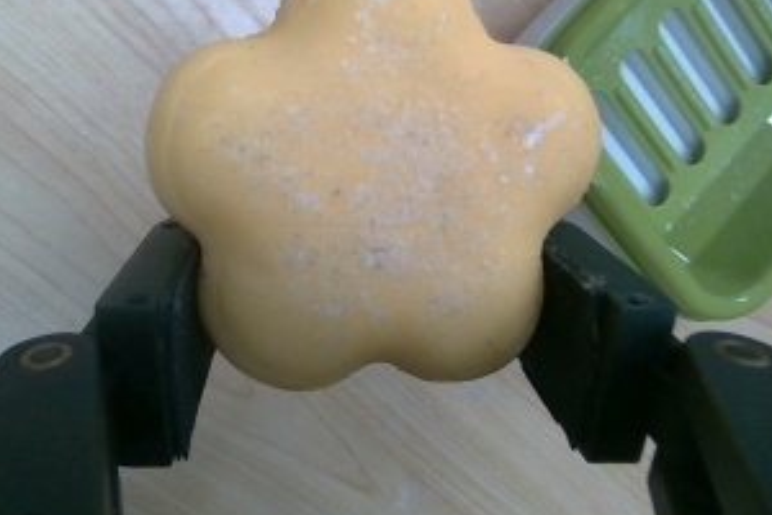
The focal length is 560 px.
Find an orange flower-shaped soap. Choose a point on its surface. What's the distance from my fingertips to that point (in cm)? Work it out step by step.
Where the fingertips would meet: pixel (372, 266), depth ≈ 11.2 cm
Orange flower-shaped soap: pixel (369, 168), depth ≈ 7.4 cm
Forward = object depth - fingertip depth = 7.4 - 11.2 = -3.8 cm
Right of the fingertips ≈ -0.3 cm
Down from the fingertips ≈ -1.5 cm
Distance = sqrt(forward^2 + right^2 + down^2) = sqrt((-3.8)^2 + (-0.3)^2 + (-1.5)^2) = 4.1 cm
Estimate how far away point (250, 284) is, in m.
0.076
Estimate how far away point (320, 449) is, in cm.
16.1
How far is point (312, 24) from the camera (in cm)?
7.3
